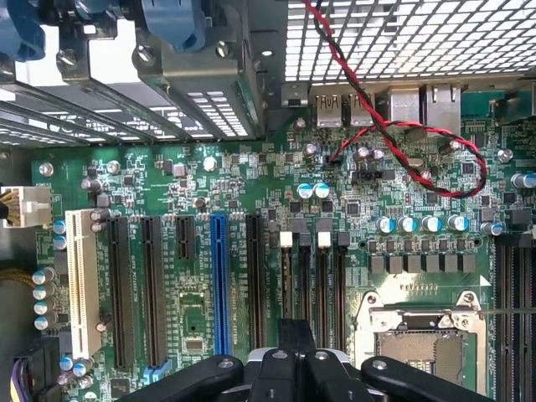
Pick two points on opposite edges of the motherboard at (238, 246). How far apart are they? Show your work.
Real span ~ 27.6 cm
Edges: (37, 247), (496, 245)
Apparent span = sqrt((496 - 37)**2 + (247 - 245)**2) = 459 px
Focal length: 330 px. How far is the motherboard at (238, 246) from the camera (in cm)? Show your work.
Depth = focal length * real span / apparent span = 330 * 27.6 / 459 = 19.8 cm
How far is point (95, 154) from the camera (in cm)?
19.8
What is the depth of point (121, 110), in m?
0.126
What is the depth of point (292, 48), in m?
0.120
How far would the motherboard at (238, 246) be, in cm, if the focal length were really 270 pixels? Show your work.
Depth = focal length * real span / apparent span = 270 * 27.6 / 459 = 16.2 cm
